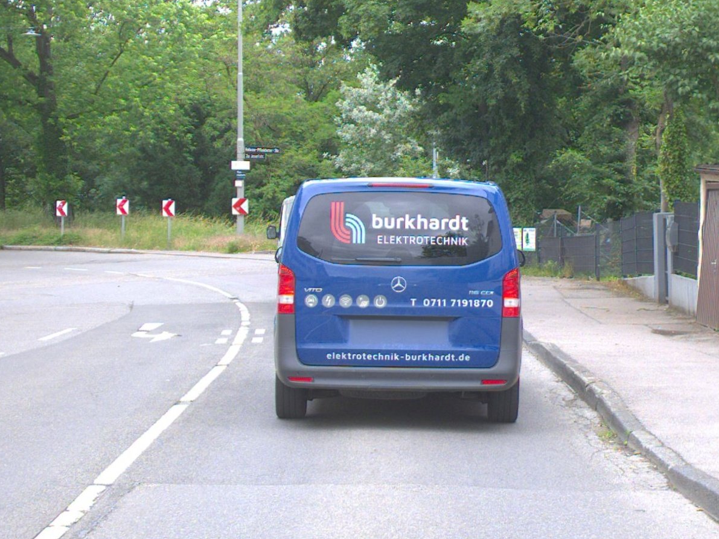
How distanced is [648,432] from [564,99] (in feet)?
109

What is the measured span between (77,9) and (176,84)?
682 centimetres

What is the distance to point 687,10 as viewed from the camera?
2761cm

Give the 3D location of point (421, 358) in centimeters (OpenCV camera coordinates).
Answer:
(44, 62, 1461)

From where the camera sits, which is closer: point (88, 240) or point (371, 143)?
point (88, 240)

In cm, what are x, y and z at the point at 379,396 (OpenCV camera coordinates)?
(14, 90, 1471)

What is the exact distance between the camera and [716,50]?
27462 millimetres

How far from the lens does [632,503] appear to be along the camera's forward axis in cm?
1151

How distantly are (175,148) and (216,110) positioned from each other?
202cm

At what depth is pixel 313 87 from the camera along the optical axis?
72255 mm

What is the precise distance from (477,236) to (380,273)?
809mm

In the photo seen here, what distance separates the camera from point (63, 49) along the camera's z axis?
238 feet

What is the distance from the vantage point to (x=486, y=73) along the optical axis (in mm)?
49790

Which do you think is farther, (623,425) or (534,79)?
(534,79)

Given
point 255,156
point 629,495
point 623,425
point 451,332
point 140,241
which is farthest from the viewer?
point 255,156

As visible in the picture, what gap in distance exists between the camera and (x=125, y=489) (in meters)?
11.7

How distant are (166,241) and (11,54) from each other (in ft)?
38.4

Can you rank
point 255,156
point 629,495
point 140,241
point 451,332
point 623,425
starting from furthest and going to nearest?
point 255,156, point 140,241, point 623,425, point 451,332, point 629,495

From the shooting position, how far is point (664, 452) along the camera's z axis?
13.4 m

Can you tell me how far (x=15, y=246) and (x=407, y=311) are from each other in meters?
55.8

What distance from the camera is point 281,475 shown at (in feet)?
41.2

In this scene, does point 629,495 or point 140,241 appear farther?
point 140,241

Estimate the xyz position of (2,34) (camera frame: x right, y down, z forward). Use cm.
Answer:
(-1257, -823, 7327)
